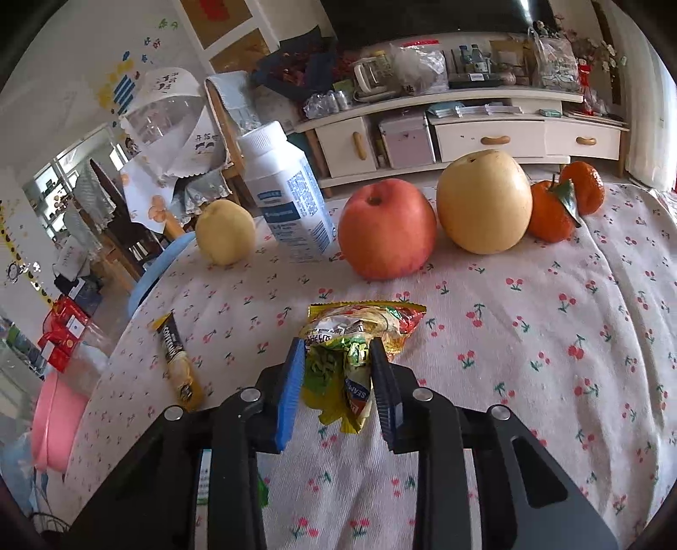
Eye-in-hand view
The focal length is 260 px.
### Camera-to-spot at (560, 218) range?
About 14.8 centimetres

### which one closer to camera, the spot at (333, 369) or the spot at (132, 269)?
The spot at (333, 369)

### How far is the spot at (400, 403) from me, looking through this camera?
About 7.1 centimetres

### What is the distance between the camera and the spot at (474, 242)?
About 17.7 centimetres

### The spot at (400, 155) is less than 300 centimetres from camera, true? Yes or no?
Yes

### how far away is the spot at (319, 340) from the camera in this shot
About 11.9 centimetres

